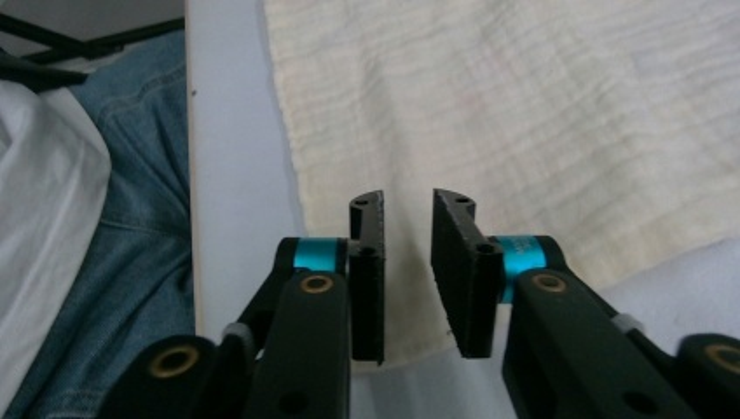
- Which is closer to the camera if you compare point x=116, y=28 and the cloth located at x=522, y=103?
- The cloth located at x=522, y=103, it seems.
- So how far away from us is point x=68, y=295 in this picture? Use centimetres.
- I'd say 21.1 centimetres.
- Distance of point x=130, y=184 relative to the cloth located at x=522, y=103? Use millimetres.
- Around 248 millimetres.
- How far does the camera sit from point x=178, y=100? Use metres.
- That's 0.288 metres.
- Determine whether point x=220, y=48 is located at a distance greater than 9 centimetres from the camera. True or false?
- True.
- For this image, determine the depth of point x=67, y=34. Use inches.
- I'd estimate 55.1 inches.
